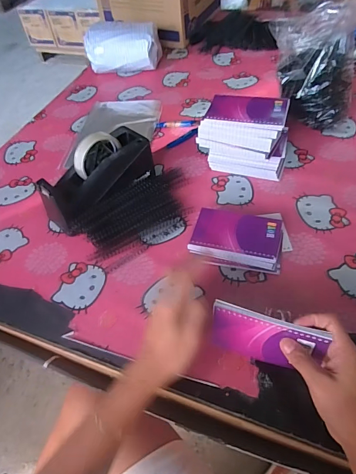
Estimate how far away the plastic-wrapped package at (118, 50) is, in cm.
92.3
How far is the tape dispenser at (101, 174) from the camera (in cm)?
59.4
